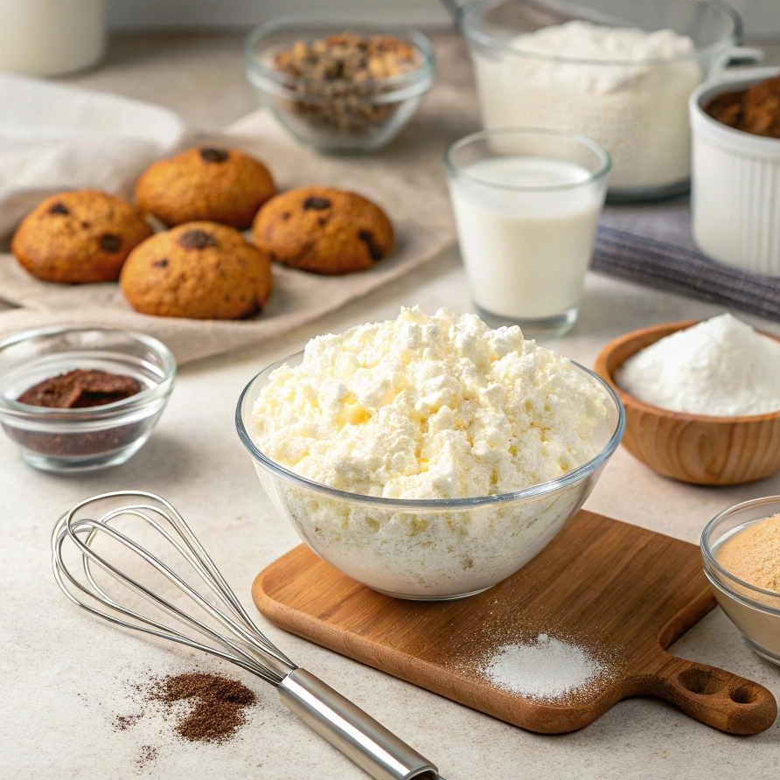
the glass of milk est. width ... 8.0 cm
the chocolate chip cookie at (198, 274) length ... 8.5 cm
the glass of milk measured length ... 11.8 cm
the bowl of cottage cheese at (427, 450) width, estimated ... 15.3 cm
